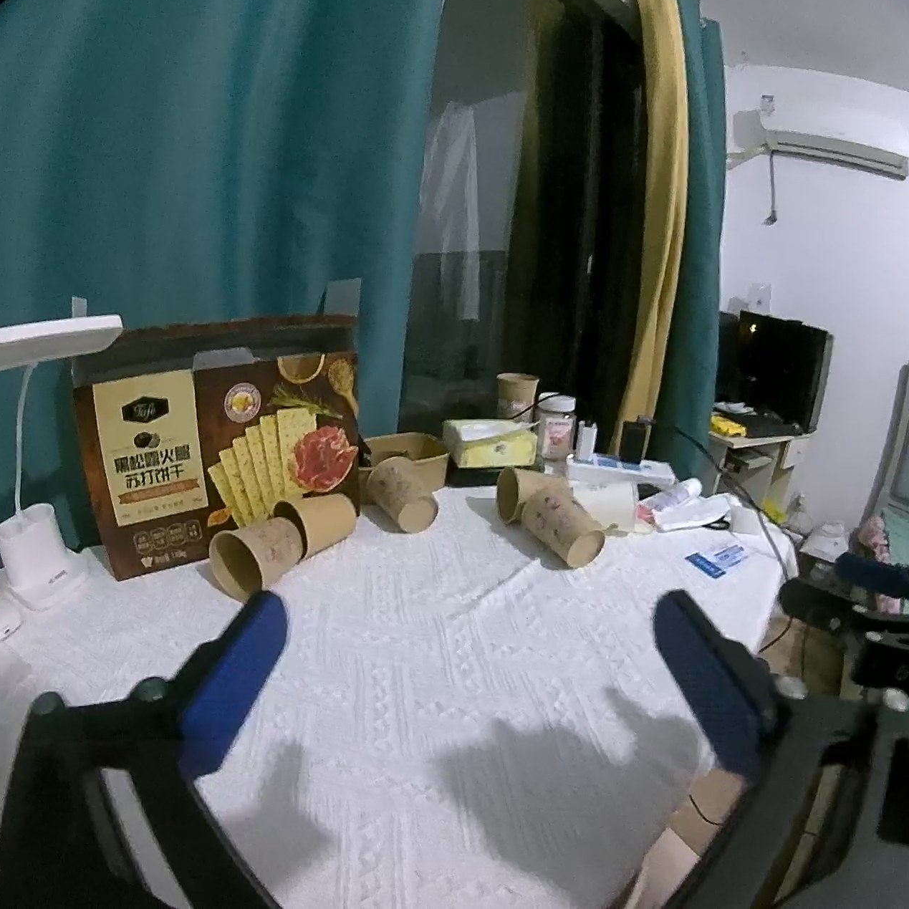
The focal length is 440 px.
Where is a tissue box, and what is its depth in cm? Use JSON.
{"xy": [479, 445], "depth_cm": 65.2}
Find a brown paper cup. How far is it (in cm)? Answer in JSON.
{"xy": [272, 541], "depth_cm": 40.2}
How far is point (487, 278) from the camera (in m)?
1.43
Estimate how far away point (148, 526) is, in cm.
38.3
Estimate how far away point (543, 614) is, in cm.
41.7
